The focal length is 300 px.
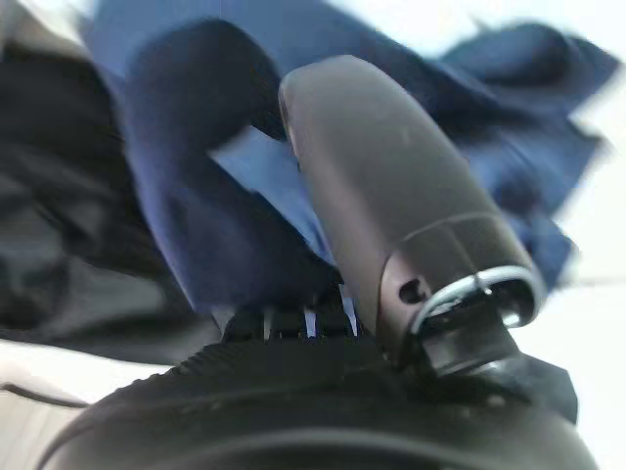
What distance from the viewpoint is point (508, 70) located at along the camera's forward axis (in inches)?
5.72

